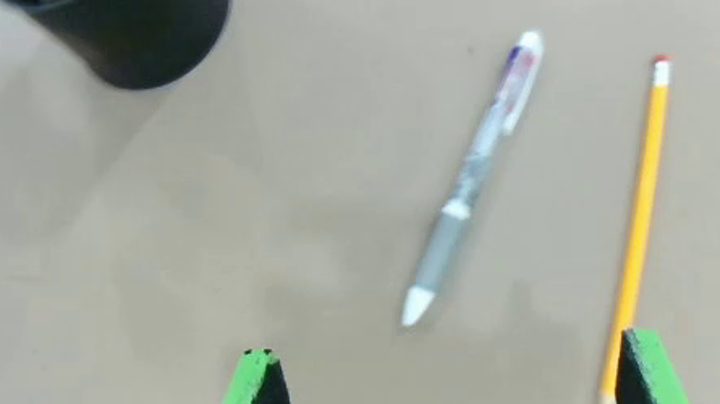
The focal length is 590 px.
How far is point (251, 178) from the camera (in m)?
0.246
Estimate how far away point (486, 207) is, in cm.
26.0
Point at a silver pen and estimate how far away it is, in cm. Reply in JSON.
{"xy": [523, 62], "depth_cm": 26.4}
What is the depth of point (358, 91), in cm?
25.6
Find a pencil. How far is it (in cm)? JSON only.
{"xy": [662, 68], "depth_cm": 27.6}
